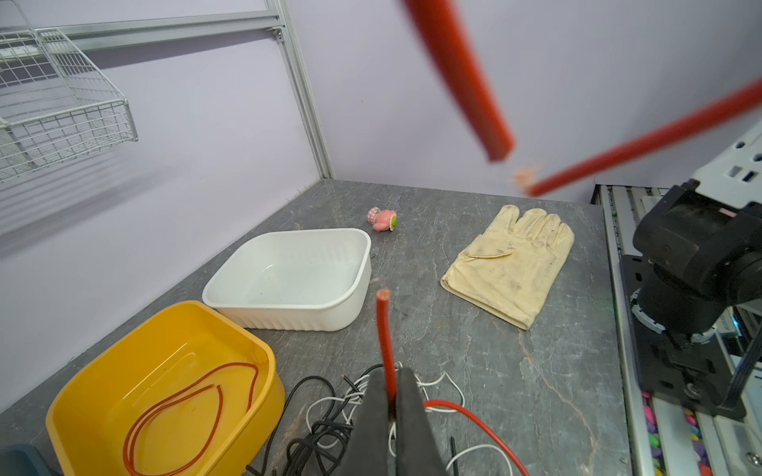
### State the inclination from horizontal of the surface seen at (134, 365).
79 deg

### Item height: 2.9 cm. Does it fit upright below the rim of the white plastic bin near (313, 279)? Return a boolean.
True

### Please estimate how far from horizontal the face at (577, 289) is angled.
0 deg

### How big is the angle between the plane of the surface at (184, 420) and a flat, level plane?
1 deg

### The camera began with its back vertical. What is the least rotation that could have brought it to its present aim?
35 deg

